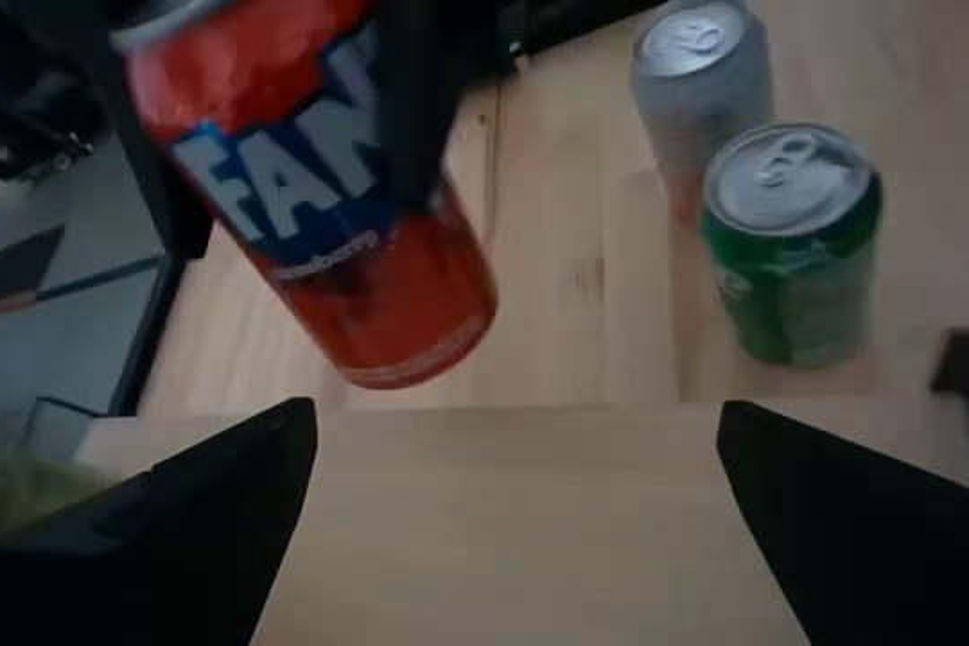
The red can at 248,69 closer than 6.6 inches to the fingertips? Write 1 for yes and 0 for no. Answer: 1
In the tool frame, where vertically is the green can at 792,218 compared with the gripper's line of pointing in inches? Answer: up 0.8
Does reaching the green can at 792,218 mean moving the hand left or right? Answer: right
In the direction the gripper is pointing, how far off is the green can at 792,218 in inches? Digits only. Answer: 4.5
